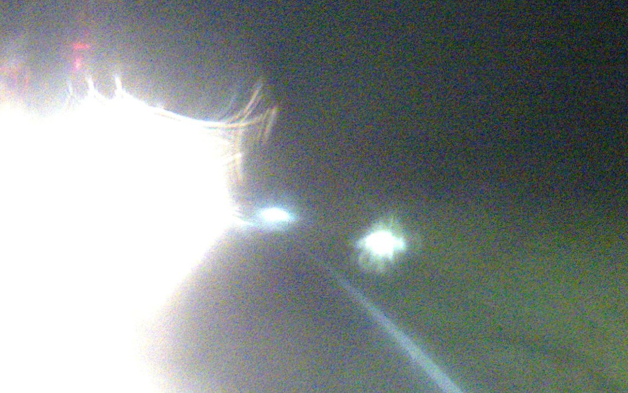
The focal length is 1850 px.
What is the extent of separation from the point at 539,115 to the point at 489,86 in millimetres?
6418

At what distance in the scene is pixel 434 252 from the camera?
36.5 meters

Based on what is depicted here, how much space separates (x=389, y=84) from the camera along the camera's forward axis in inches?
2791

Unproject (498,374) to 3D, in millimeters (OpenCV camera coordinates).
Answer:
(1543, 1479, 15452)

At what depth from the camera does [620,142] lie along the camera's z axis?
104 feet

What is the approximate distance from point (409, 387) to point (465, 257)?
18.6 meters

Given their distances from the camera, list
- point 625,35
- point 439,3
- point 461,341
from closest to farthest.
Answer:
1. point 461,341
2. point 625,35
3. point 439,3

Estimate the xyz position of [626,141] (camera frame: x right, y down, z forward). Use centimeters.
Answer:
(521, -92, 3096)

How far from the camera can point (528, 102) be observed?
41.6m

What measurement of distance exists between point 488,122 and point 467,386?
118 ft

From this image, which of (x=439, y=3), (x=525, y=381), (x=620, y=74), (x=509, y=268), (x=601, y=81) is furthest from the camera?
(x=439, y=3)

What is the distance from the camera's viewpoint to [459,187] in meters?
45.8

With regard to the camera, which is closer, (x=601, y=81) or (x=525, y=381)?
(x=525, y=381)

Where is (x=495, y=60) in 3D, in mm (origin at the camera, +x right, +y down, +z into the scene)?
(4355, -3231, 44613)

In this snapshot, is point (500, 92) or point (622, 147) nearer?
point (622, 147)

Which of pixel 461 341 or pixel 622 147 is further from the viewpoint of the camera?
pixel 622 147

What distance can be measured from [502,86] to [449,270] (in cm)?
1642

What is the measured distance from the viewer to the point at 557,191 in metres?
32.3

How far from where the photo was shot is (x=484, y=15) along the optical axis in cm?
5195

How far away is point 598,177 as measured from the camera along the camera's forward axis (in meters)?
29.8

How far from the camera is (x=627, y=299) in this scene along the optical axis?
19903 mm

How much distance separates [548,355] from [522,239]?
14614mm

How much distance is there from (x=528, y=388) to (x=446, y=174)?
3190 centimetres
